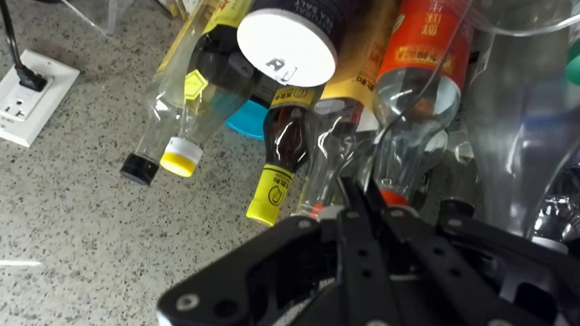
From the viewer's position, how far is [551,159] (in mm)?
268

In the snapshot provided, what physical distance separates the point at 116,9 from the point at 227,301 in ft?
1.342

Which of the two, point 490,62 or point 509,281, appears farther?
point 490,62

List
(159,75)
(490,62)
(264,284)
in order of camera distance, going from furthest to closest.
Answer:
(159,75)
(490,62)
(264,284)

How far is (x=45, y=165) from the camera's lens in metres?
0.418

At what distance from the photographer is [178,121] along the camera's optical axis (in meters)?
0.342

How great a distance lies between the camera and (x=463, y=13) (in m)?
0.279

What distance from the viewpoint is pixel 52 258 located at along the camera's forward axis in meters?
0.394

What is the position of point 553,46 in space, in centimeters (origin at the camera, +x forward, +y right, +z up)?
(29.6, 22.4, 9.9)

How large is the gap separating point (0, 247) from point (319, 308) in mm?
447

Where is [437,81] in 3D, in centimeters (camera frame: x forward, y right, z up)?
(26.4, 11.2, 6.2)

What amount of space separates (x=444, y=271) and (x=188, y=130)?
28.6 centimetres

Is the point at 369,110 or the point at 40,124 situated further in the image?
the point at 40,124

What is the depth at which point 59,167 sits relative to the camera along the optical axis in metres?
0.421

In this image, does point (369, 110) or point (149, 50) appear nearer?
point (369, 110)

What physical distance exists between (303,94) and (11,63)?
1.246 ft

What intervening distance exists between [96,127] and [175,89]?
16.7 cm

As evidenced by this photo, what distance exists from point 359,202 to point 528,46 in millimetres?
267

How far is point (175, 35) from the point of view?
1.647 ft

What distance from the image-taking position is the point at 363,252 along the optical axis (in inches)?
3.85

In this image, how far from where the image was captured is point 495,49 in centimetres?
30.2

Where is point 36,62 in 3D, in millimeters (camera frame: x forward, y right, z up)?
(446, -319, 127)

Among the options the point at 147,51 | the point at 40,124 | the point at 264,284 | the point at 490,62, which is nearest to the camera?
the point at 264,284
